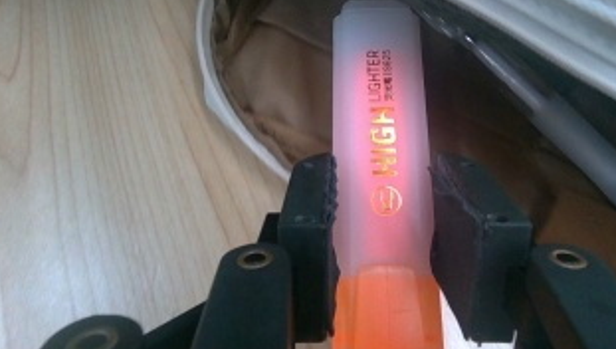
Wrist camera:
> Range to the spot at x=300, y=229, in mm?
72mm.
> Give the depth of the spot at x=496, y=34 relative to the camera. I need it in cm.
13.1cm.
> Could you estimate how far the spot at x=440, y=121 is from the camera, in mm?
142mm.
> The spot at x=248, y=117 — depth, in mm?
140mm.
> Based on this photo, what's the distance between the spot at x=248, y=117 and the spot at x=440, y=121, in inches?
2.5in.
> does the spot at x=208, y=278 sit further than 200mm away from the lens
No.
